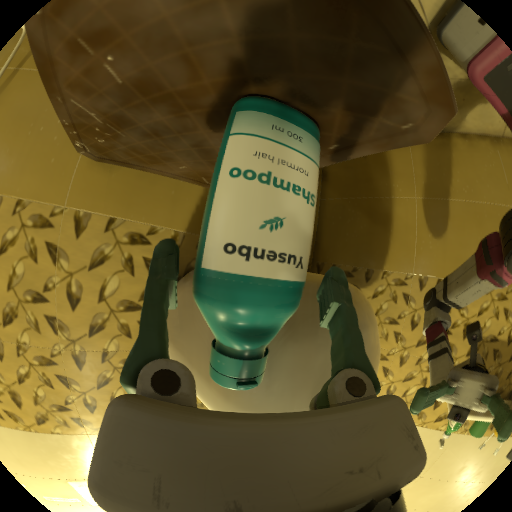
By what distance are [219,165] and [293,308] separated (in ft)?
0.33

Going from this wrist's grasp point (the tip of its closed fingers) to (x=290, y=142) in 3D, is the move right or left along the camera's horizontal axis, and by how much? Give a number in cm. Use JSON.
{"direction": "right", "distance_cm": 2.5}

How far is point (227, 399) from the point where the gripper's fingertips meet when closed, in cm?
17.1

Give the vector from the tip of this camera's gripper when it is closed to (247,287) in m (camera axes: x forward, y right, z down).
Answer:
(-0.028, -0.003, 0.007)

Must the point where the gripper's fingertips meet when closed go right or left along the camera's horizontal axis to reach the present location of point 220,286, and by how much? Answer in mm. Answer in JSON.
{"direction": "left", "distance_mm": 17}

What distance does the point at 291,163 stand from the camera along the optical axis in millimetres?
114

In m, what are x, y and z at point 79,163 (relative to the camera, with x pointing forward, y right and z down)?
(0.230, -0.323, -0.169)

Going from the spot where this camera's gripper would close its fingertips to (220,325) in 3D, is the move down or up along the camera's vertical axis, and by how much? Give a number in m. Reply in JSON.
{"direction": "down", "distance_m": 0.031}

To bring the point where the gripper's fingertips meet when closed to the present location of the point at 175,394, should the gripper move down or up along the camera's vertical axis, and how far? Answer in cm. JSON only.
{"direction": "down", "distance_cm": 2.9}

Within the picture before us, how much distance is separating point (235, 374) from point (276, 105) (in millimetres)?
182

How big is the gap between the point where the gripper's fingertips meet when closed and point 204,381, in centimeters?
18.9

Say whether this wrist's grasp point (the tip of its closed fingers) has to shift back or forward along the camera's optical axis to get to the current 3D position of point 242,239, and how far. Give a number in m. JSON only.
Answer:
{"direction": "back", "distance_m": 0.030}

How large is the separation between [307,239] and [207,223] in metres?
0.06

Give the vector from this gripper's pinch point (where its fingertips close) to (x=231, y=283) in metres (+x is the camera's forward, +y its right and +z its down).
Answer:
(-0.031, -0.011, 0.005)

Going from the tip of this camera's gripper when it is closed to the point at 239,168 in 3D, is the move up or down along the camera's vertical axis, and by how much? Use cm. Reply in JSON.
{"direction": "up", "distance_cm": 6.0}

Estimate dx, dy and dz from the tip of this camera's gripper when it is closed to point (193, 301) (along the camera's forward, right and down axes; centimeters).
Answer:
(19.0, -10.7, 6.9)

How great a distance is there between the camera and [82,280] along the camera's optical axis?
263 millimetres

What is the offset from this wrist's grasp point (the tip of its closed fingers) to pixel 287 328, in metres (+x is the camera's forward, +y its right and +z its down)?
(0.088, 0.039, 0.077)

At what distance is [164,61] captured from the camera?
7.4 cm

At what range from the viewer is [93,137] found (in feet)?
0.51
